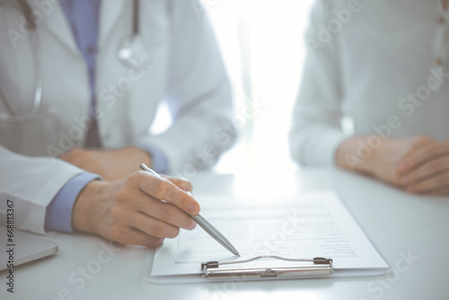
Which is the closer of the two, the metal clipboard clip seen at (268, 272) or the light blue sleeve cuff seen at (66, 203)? the metal clipboard clip
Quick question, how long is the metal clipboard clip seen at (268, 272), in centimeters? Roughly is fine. roughly 12 centimeters
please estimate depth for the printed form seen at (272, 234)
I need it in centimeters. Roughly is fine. roughly 59 centimeters
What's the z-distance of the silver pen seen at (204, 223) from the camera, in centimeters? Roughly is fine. roughly 56 centimeters
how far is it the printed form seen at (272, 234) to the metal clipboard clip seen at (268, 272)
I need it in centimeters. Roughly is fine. roughly 8 centimeters
